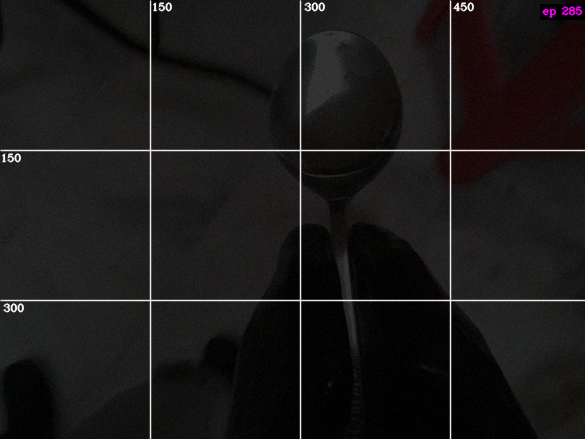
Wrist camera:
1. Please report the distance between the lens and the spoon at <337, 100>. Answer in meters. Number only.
0.110
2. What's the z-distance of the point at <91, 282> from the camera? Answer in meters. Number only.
0.631
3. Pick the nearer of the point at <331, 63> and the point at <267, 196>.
point at <331, 63>
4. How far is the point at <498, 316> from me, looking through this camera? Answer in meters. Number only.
0.638
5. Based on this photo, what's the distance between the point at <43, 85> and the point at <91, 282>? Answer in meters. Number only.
0.422
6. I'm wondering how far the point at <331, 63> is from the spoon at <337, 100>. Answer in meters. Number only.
0.011
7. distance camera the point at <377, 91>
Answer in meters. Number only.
0.110
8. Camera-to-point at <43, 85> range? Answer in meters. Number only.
0.759
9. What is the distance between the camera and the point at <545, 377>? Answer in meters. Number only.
0.621
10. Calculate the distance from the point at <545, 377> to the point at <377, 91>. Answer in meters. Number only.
0.693
